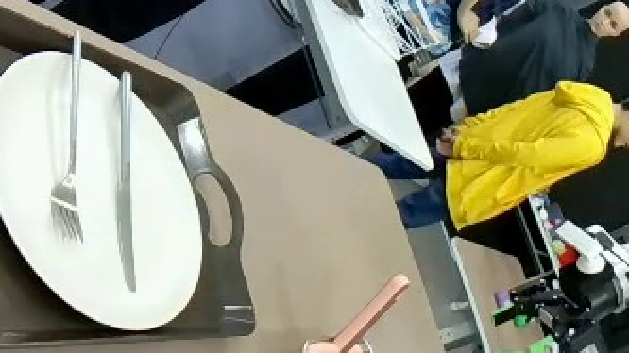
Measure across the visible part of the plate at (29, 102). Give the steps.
True size ≈ 25.1 cm
Opposite edges: (25, 57), (159, 326)
Size in the image = √((159 − 25)² + (326 − 57)²) = 301 px
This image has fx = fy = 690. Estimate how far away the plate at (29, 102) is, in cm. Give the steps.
Distance from the camera = focal length × true size / size in the image = 690 × 25.1 / 301 = 57.5 cm
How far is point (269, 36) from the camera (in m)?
3.38
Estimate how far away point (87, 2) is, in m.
1.18
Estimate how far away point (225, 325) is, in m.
0.66
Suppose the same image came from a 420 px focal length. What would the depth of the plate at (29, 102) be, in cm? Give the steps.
Distance from the camera = focal length × true size / size in the image = 420 × 25.1 / 301 = 35.0 cm
